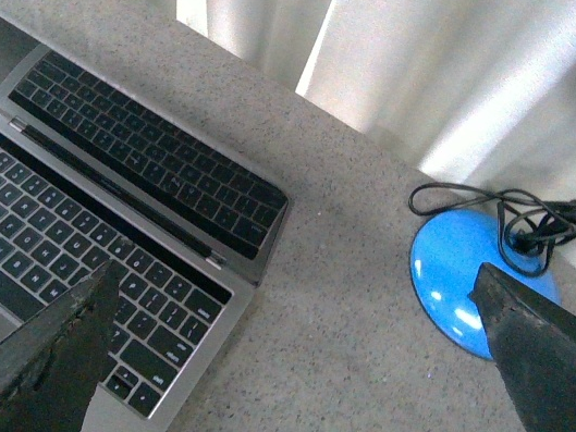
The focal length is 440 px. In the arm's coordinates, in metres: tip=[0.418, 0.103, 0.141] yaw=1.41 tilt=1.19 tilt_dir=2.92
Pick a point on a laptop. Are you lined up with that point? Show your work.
Laptop: pixel (66, 176)
Going straight down, the gripper lands at: (207, 429)
Offset right in the image ≈ -0.137 m
Offset up in the image ≈ 0.188 m
Image right, in the arm's axes = (cos(yaw), sin(yaw)) = (cos(1.41), sin(1.41)) = (0.160, 0.987)
Image up, in the arm's axes = (-sin(yaw), cos(yaw)) = (-0.987, 0.160)
Move = offset right * image right + offset up * image up = -0.137 * (0.160, 0.987) + 0.188 * (-0.987, 0.160) = (-0.207, -0.105) m
Goal = tip + move = (0.418, 0.103) + (-0.207, -0.105) = (0.211, -0.002) m
Length of the move = sqrt((-0.207)^2 + (-0.105)^2) = 0.232 m
Lined up (within 0.02 m)? 0.232 >= 0.02, so no
